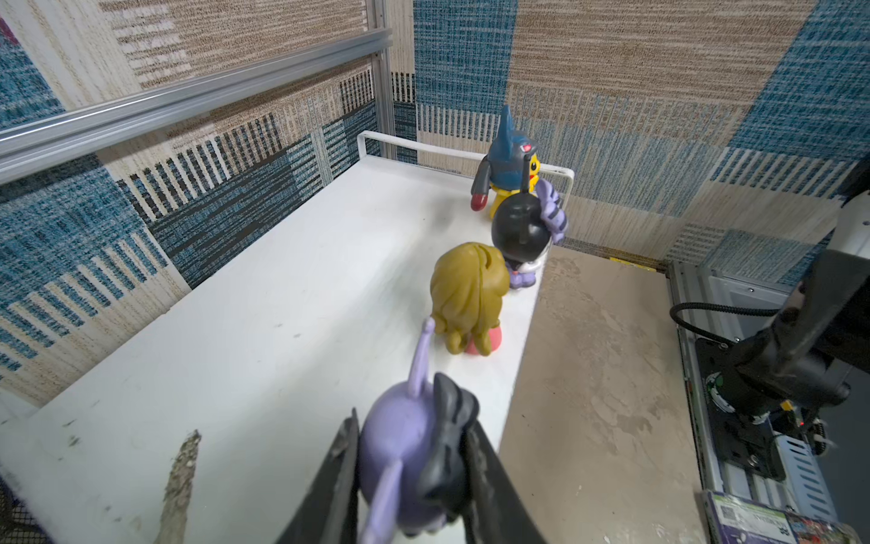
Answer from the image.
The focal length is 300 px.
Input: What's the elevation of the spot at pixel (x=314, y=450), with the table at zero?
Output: 0 mm
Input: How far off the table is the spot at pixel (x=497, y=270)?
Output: 49 mm
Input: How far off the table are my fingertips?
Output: 38 mm
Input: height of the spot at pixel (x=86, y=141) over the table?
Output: 32 mm
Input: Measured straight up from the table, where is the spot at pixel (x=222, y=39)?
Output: 79 mm
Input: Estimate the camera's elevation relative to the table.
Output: 139 mm
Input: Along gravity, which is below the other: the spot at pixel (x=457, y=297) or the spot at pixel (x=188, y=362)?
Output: The spot at pixel (x=188, y=362)
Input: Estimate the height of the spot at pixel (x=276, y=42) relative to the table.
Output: 63 mm
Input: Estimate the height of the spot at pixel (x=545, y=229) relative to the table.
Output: 47 mm
